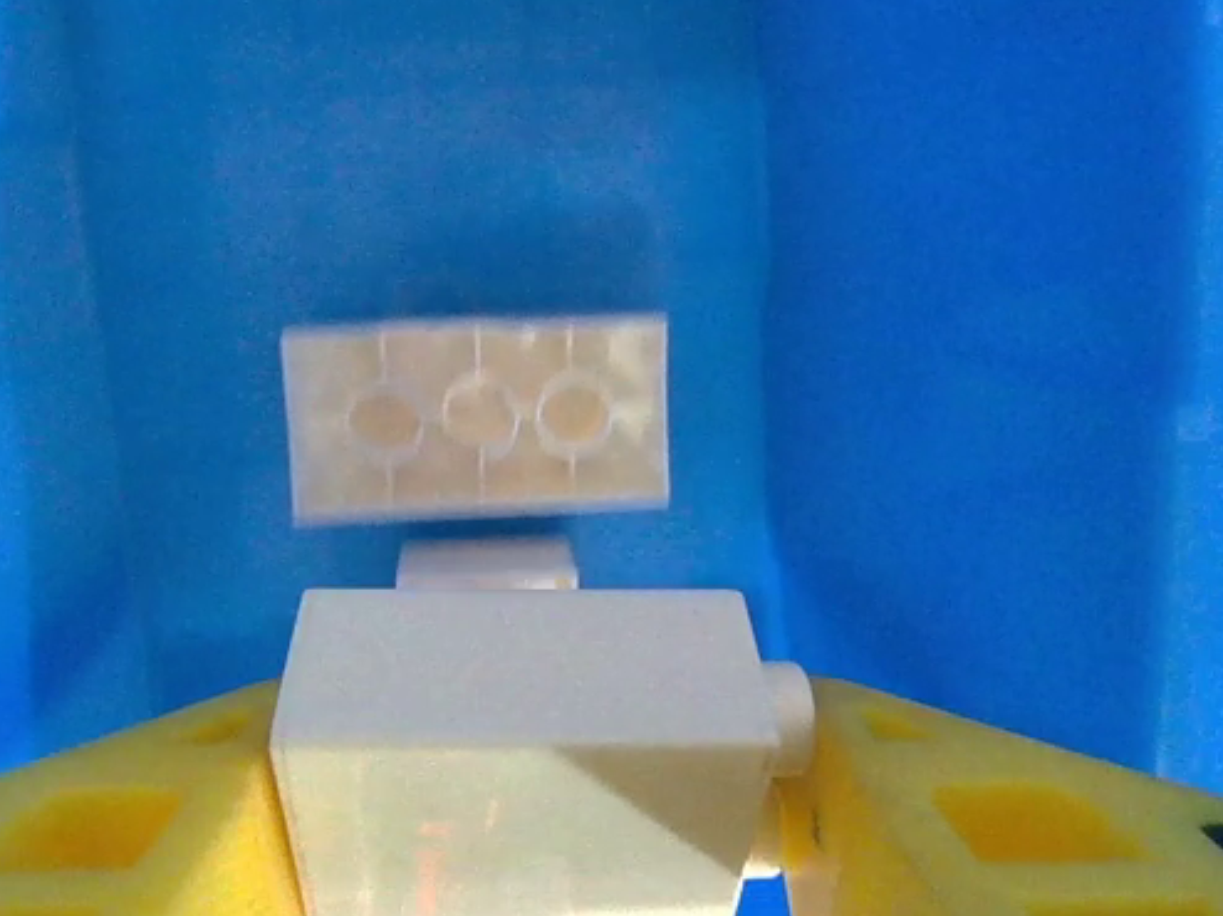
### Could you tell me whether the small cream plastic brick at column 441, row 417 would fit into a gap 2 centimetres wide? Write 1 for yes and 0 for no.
0

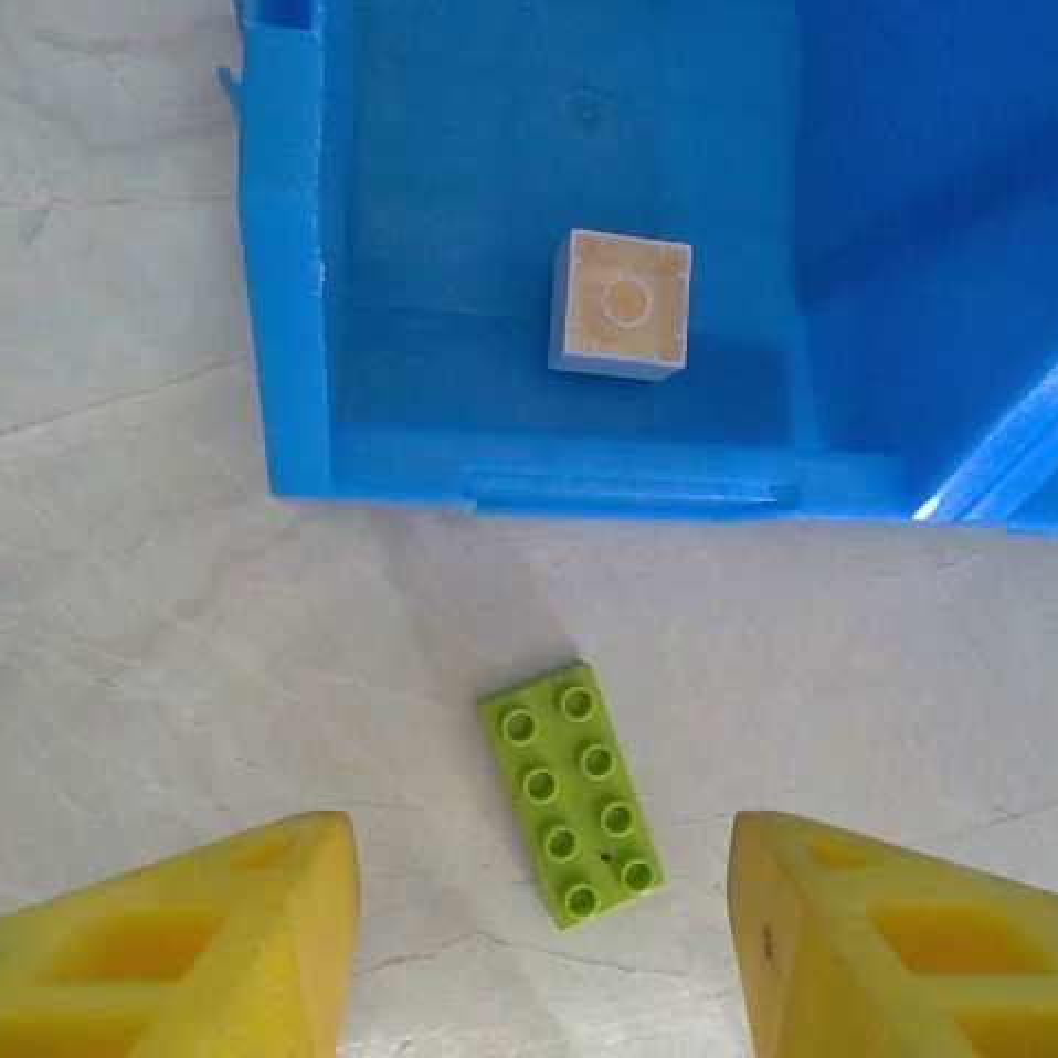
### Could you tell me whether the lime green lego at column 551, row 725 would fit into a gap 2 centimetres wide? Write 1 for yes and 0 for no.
0

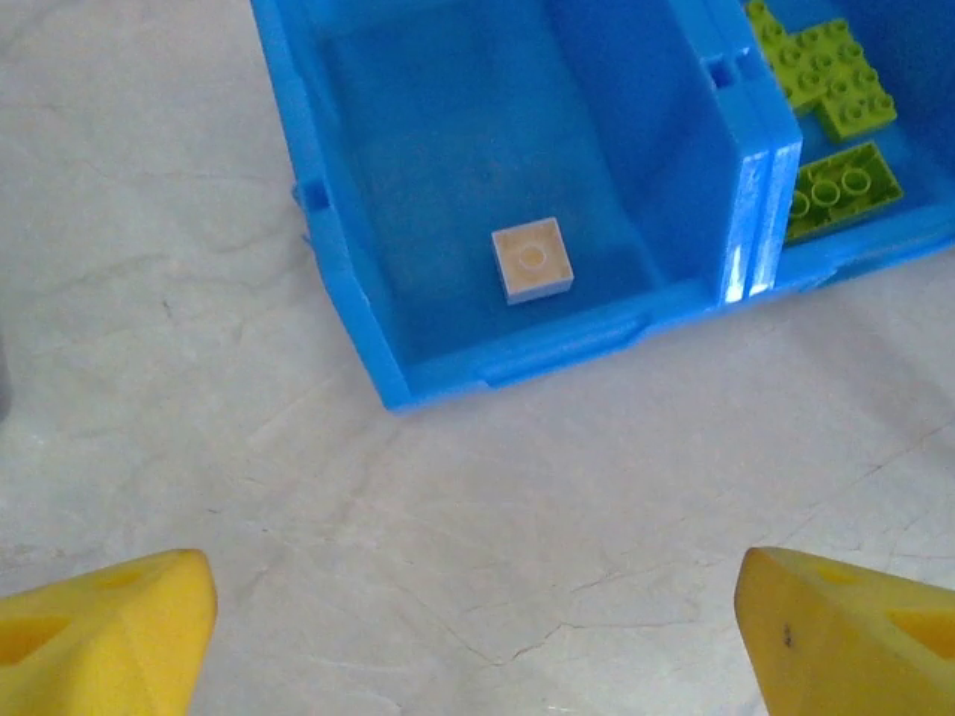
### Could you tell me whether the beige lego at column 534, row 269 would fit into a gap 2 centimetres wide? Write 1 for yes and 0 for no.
0

